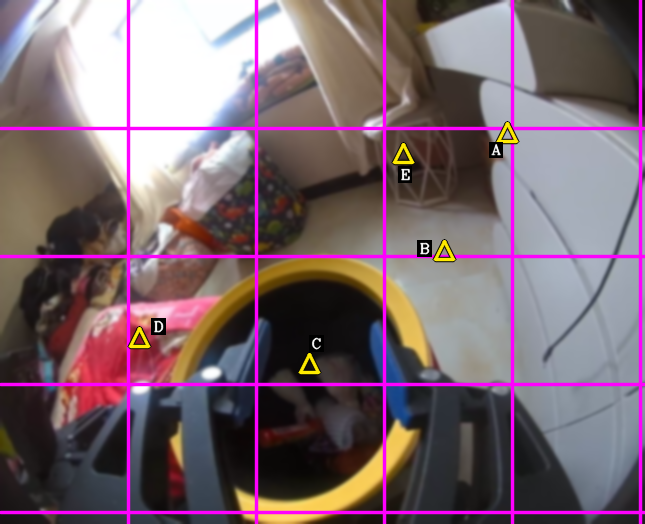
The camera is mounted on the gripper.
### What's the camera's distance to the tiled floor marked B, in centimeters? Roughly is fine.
85 cm

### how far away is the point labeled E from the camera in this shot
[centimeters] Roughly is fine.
110 cm

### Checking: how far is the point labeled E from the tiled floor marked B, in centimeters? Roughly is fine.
56 cm

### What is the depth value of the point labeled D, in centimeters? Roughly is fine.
35 cm

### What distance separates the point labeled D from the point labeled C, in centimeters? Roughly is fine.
32 cm

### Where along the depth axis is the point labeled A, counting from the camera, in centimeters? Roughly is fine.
32 cm

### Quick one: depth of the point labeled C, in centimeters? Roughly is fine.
35 cm

